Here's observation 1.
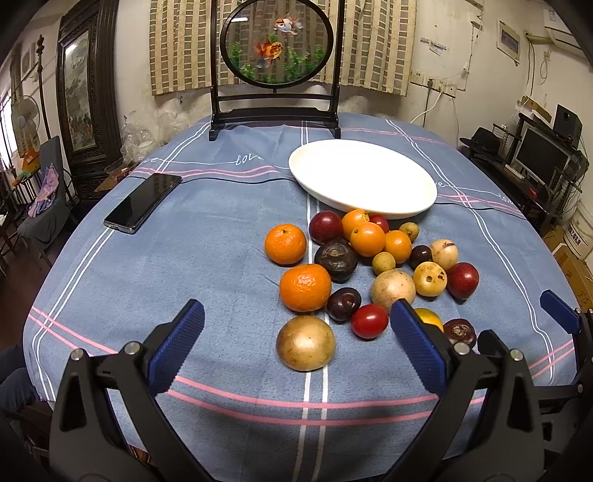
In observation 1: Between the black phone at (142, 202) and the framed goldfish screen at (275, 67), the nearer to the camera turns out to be the black phone.
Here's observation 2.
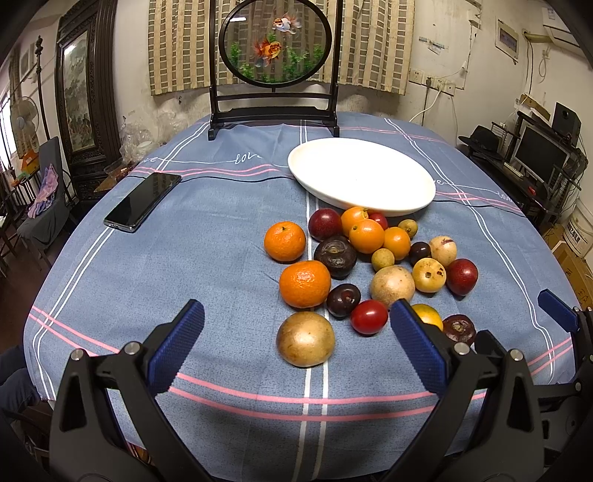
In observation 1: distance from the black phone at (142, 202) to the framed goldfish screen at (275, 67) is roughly 482 millimetres
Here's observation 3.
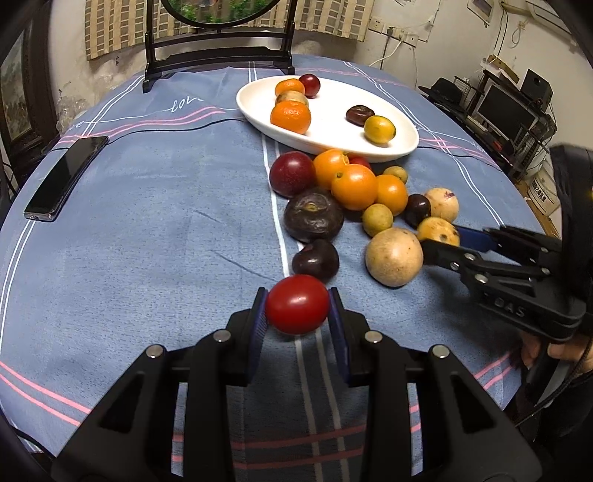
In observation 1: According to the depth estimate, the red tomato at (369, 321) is 171 millimetres from the camera.
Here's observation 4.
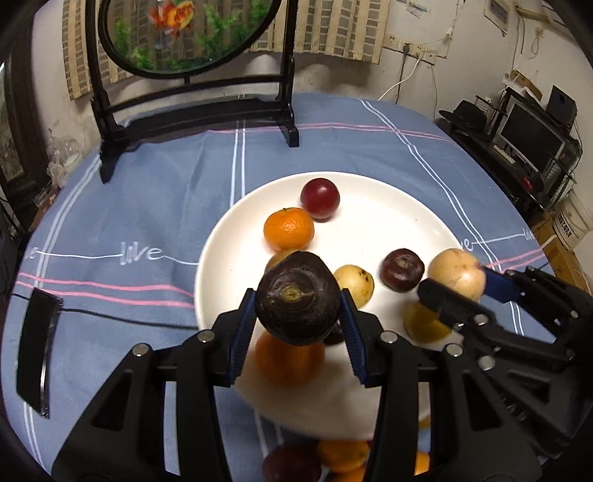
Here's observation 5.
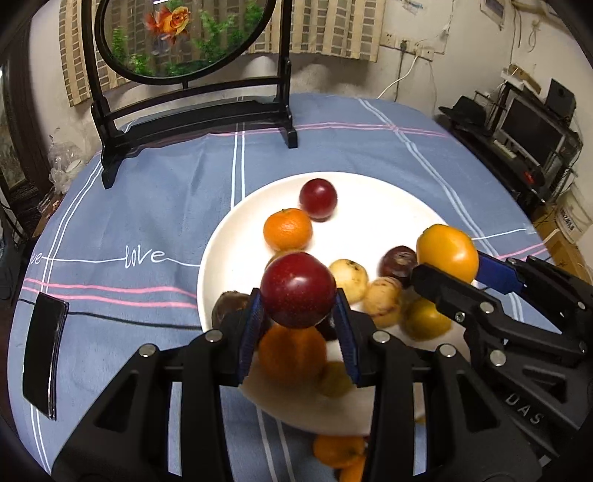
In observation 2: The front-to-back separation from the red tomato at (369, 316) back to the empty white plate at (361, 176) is 213 millimetres.
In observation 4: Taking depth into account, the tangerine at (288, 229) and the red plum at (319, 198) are 53 millimetres apart.
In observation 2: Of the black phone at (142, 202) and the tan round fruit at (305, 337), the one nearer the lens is the tan round fruit.
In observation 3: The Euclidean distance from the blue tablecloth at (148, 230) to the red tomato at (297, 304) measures 134 millimetres.
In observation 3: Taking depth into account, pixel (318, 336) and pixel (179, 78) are 561 millimetres apart.
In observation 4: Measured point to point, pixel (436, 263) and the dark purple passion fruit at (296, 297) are 89 millimetres apart.
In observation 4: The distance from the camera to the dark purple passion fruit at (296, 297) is 105 millimetres.
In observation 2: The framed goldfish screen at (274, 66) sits 495 millimetres from the camera.
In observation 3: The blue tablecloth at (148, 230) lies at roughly 154 millimetres from the camera.
